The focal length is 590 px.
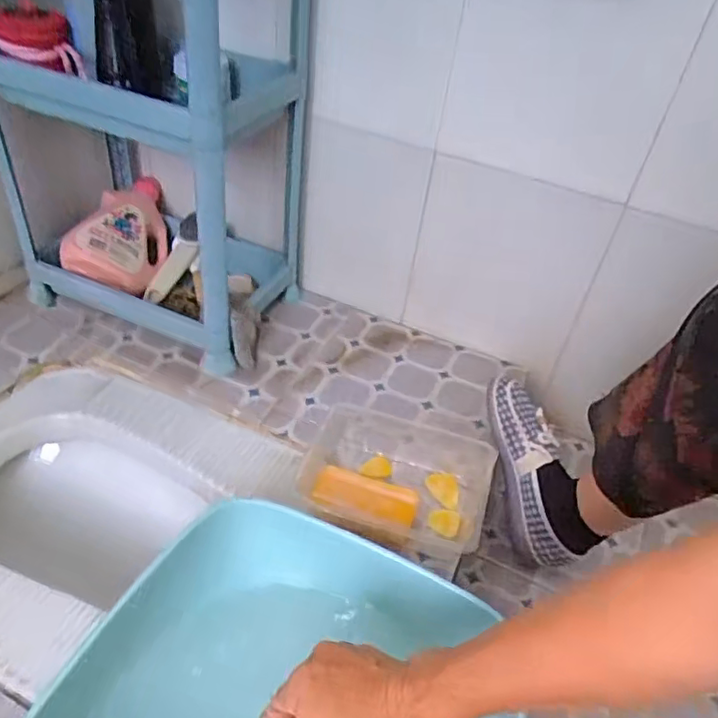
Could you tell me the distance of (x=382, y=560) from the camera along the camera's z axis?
532 mm

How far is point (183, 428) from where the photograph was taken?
0.796m

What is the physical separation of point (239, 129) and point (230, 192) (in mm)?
128

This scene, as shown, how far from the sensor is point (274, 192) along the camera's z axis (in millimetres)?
969

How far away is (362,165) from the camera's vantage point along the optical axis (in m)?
0.898

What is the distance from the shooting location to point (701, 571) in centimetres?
31.3

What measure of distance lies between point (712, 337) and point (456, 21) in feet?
1.962

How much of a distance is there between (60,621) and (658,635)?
527 millimetres

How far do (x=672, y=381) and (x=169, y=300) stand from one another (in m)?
0.722

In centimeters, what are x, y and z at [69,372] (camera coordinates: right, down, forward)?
(-41.7, 1.9, 84.9)

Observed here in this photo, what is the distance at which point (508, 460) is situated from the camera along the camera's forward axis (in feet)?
2.567

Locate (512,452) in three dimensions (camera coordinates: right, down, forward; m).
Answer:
(0.199, 0.121, 0.775)

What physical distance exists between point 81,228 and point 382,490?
0.600 meters

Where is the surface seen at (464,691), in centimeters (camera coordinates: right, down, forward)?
(6.4, 20.3, 36.5)

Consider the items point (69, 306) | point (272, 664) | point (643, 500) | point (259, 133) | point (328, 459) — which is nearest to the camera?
point (272, 664)

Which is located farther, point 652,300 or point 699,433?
point 652,300

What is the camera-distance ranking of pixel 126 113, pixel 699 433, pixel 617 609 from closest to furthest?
pixel 617 609 < pixel 699 433 < pixel 126 113

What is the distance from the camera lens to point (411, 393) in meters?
0.882

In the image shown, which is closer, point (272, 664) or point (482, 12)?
point (272, 664)

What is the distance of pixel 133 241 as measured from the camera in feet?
3.162

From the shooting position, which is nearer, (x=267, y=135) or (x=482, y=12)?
(x=482, y=12)

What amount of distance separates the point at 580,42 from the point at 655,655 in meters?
0.799

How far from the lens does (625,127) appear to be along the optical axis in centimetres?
104.4
